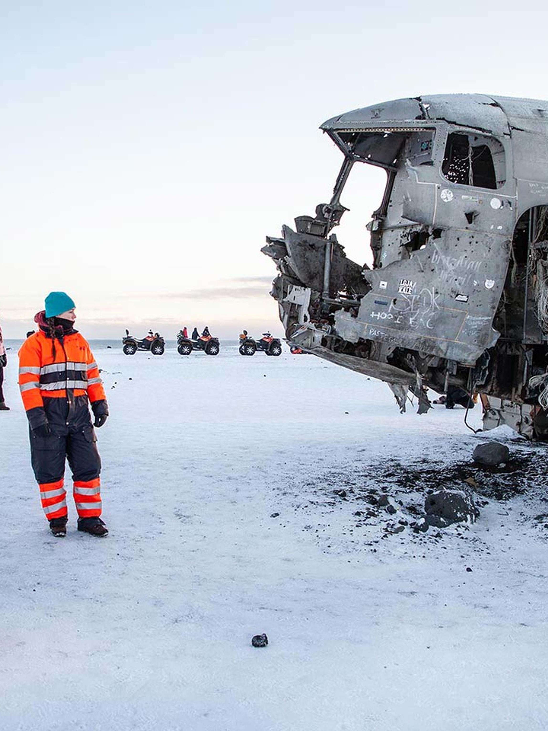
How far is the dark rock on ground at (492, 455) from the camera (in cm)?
766.0
